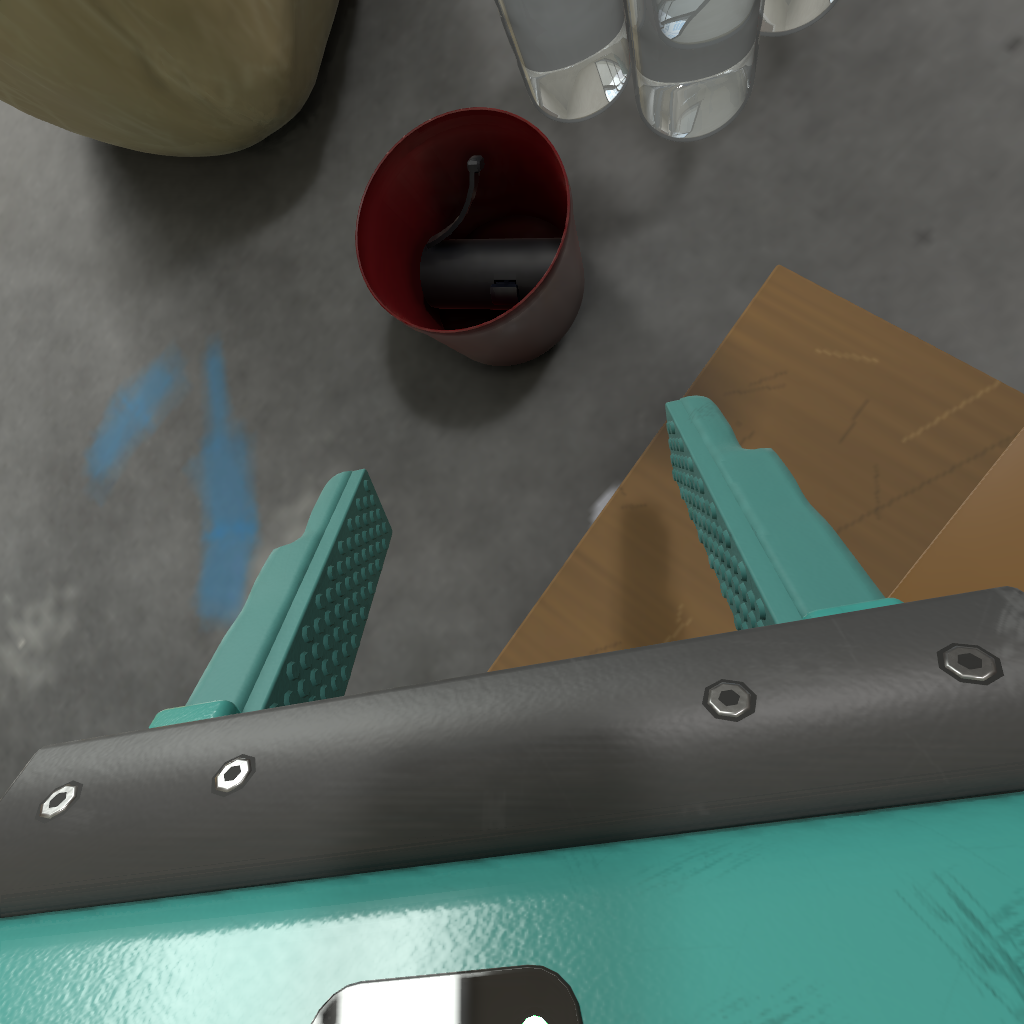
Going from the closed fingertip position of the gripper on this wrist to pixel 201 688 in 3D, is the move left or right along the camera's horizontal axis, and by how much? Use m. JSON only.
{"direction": "left", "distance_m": 0.050}

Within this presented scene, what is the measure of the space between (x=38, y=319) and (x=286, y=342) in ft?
0.68

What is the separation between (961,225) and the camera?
280 millimetres

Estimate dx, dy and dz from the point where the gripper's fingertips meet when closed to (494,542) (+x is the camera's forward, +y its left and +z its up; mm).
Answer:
(182, 11, -27)

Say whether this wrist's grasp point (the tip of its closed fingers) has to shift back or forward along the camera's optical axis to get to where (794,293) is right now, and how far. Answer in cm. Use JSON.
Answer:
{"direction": "forward", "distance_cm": 3.3}

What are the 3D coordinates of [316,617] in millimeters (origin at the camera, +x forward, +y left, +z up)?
(112, 35, -19)

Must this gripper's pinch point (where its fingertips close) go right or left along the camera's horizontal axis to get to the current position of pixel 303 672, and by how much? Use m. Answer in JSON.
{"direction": "left", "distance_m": 0.037}

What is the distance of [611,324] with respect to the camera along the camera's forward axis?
0.32 metres

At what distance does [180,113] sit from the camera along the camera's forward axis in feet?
1.06

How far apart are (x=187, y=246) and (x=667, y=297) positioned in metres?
0.31

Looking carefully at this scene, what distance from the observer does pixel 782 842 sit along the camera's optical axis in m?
0.05

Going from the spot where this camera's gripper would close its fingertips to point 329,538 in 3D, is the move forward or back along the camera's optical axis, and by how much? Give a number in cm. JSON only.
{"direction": "back", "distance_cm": 2.5}

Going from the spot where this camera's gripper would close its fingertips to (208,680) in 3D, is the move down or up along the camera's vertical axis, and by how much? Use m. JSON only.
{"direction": "down", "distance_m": 0.037}

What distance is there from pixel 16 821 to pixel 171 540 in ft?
1.21

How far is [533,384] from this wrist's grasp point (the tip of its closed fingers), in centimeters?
19.0

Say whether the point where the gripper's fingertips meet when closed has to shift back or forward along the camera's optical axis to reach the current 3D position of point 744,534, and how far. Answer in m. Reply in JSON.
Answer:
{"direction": "back", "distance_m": 0.056}

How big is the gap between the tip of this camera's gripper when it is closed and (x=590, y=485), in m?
0.17

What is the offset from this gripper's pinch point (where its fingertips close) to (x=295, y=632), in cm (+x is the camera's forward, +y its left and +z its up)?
(-4.8, 3.8, -3.0)

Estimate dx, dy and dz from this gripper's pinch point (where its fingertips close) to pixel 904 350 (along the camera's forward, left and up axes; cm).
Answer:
(2.4, -10.9, 3.6)

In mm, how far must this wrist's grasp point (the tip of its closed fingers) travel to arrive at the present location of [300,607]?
64
